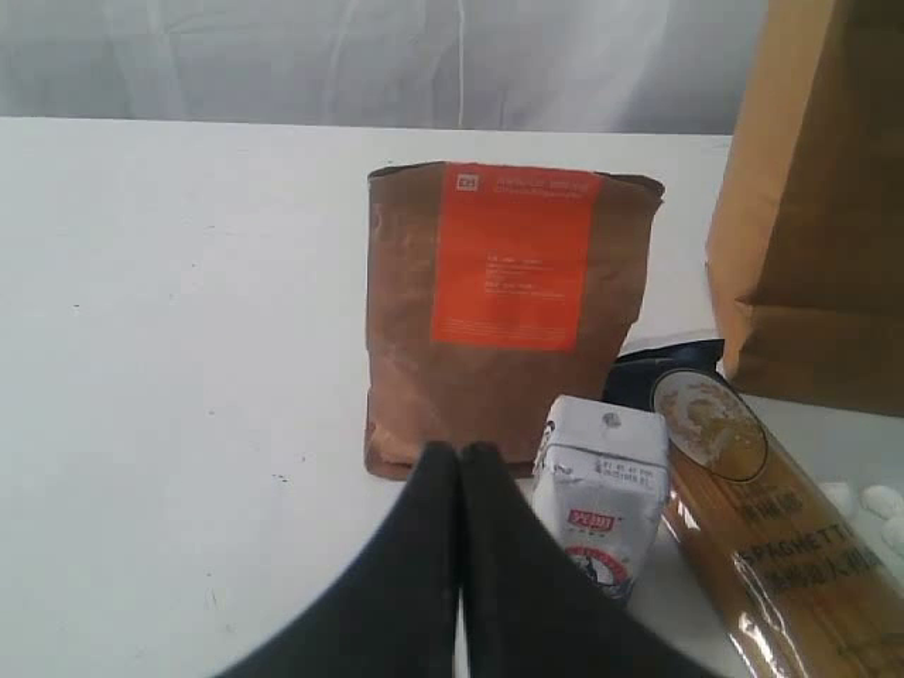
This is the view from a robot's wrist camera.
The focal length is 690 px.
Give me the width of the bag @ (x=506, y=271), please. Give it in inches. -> 4.7
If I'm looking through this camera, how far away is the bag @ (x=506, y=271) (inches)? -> 11.9
